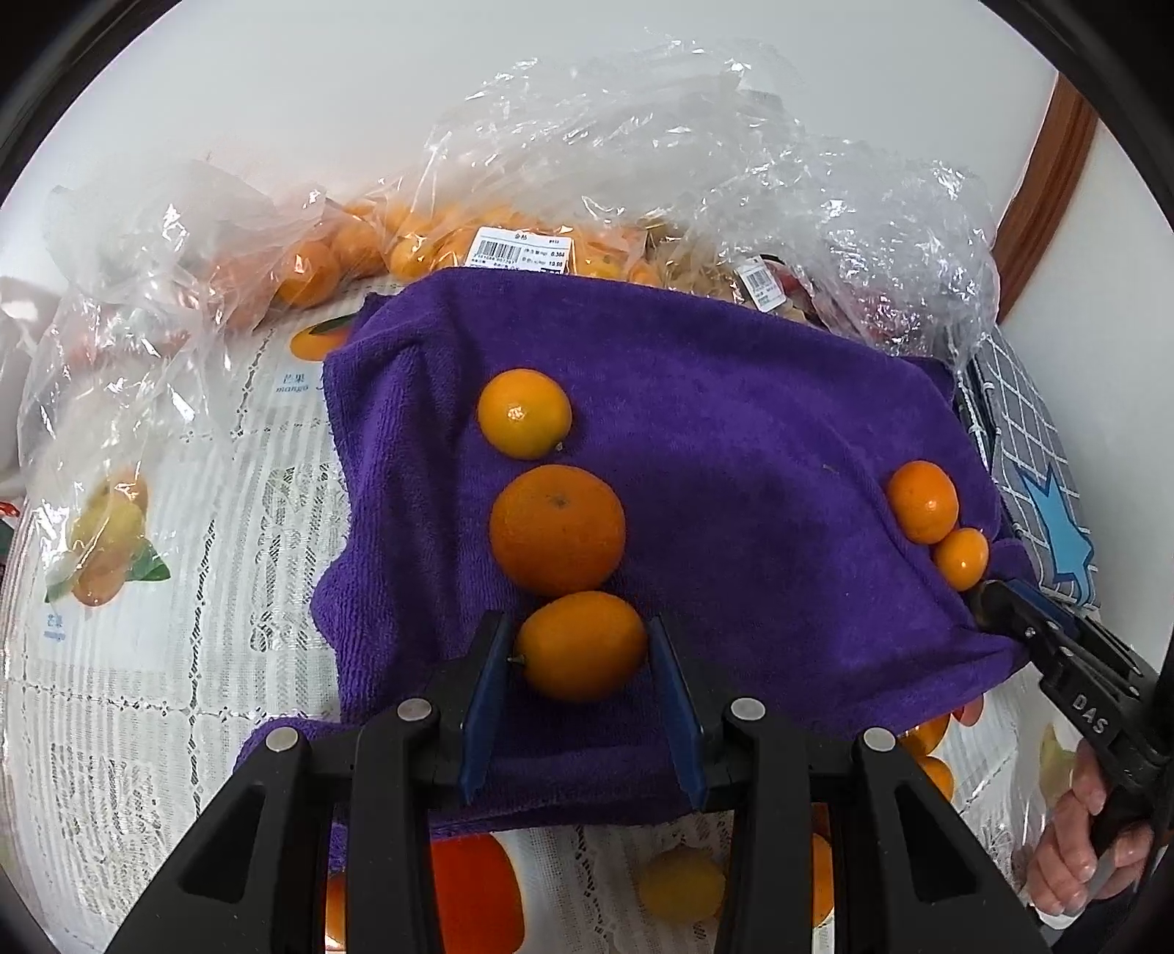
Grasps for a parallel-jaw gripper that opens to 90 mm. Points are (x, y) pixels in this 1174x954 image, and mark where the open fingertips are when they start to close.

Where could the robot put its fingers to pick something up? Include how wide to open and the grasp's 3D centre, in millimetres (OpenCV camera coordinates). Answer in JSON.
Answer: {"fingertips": [[460, 417], [585, 454]], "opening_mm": 51, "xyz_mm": [-22, -28, 171]}

